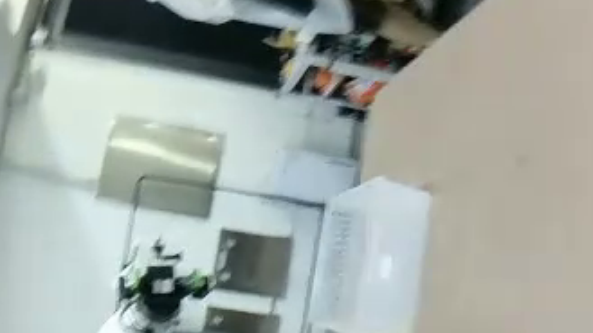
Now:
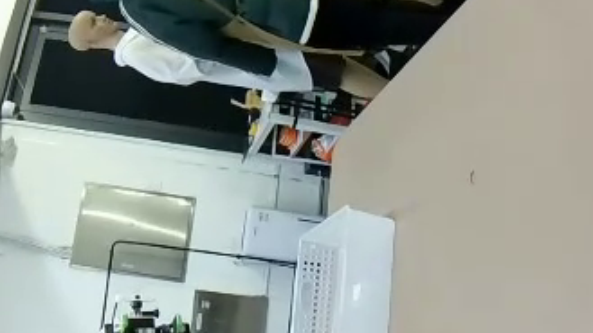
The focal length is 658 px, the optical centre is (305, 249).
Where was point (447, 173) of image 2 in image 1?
[492, 151]
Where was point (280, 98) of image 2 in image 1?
[315, 39]
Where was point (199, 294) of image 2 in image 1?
[224, 233]
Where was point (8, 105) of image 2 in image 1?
[39, 35]
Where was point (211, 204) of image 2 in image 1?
[241, 142]
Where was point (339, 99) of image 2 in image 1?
[376, 44]
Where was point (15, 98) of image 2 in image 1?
[47, 26]
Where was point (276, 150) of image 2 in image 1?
[309, 91]
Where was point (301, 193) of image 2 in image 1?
[333, 135]
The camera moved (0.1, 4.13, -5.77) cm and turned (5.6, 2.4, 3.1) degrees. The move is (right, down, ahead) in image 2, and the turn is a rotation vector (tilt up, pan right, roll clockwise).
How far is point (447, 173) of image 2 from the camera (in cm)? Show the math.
Match in image 1: (492, 151)
Lens distortion: too large to triangulate
Estimated depth: about 76.8 cm
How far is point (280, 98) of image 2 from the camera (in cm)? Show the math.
Match in image 1: (315, 39)
Lens distortion: too large to triangulate
Estimated depth: about 312.7 cm
